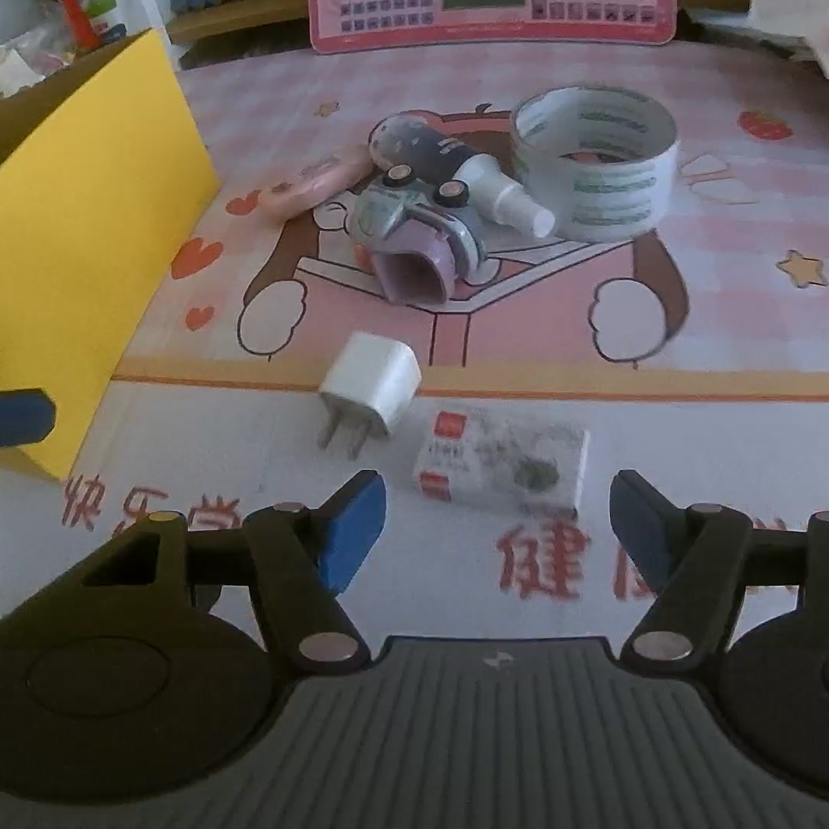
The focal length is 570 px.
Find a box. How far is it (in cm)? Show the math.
Position in the image: (498, 463)
Edges: (421, 451), (583, 474)
Span in the image = √((583 - 421)² + (474 - 451)²) = 164 px
True span ≈ 5.4 cm
Depth = focal length × true span / span in the image = 570 × 5.4 / 164 = 18.8 cm
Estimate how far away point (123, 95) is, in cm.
22.4
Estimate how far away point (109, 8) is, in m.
0.481
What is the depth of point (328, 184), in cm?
29.4
